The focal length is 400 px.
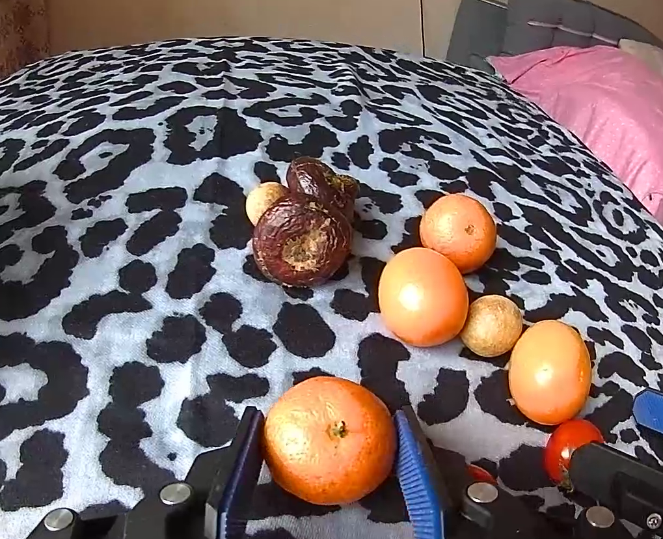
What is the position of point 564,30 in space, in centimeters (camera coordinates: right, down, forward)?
(102.0, -109.8, 132.8)

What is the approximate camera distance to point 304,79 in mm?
354

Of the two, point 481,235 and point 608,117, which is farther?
point 608,117

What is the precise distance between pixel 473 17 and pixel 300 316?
1.805 metres

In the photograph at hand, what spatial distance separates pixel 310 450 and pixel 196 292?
9.2 cm

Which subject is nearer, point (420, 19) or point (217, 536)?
point (217, 536)

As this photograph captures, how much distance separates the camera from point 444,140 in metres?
0.304

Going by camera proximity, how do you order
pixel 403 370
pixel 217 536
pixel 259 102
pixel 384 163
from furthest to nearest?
pixel 259 102, pixel 384 163, pixel 403 370, pixel 217 536

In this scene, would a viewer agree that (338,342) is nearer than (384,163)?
Yes

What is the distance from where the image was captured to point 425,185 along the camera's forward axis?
0.251 m

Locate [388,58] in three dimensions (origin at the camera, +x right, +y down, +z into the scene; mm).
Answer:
(73, -271, 460)

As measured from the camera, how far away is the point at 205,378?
0.135 meters

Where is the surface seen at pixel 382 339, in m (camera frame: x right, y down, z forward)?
(0.021, 0.028, 0.162)

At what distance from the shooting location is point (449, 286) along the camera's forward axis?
0.153 metres

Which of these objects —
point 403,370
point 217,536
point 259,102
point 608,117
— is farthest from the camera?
point 608,117

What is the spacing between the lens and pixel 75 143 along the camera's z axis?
230 millimetres

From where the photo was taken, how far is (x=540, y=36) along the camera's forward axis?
1336 mm

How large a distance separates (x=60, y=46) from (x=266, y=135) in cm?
156.4

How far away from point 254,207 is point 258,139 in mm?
89

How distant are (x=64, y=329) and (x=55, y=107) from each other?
0.842 ft

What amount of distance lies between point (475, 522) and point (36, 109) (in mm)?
410

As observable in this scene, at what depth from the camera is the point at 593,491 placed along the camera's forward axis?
0.311ft

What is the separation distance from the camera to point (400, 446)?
4.14 inches
